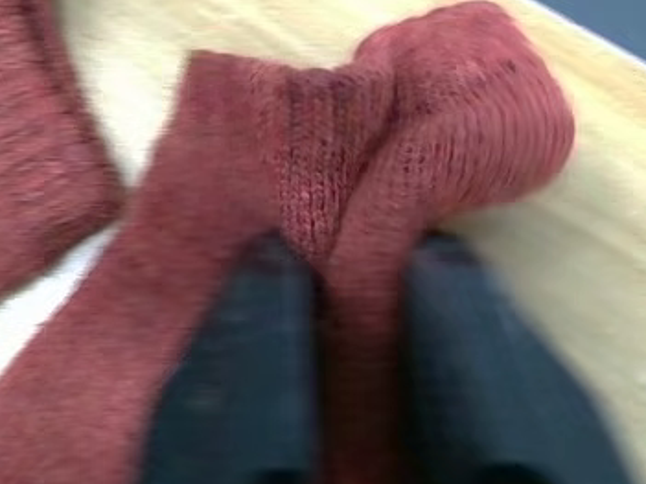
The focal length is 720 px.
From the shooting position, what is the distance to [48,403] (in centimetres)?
9.7

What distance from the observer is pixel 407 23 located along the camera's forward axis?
11.4cm

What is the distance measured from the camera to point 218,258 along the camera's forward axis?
0.099 m

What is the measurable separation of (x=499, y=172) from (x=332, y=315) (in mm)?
30

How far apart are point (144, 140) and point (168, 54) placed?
0.055ft

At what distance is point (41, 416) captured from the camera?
0.316ft

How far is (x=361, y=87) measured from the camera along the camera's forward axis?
96 millimetres

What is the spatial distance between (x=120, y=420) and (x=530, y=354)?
5.3cm

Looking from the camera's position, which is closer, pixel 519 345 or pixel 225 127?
pixel 519 345

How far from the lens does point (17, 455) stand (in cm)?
9.5

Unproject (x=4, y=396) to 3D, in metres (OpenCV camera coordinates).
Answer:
(-0.044, 0.021, 0.099)

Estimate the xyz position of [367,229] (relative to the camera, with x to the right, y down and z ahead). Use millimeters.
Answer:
(5, -2, 90)

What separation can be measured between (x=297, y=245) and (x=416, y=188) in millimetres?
17

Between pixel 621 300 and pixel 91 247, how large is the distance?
78mm

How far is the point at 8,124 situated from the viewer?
105mm

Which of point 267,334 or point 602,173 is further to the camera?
point 602,173

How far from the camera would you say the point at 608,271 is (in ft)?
0.363

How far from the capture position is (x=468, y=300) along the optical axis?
79mm

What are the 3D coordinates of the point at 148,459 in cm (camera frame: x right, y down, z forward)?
(-1.5, 1.9, 6.4)

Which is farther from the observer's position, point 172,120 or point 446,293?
point 172,120

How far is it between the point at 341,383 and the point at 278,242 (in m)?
0.019
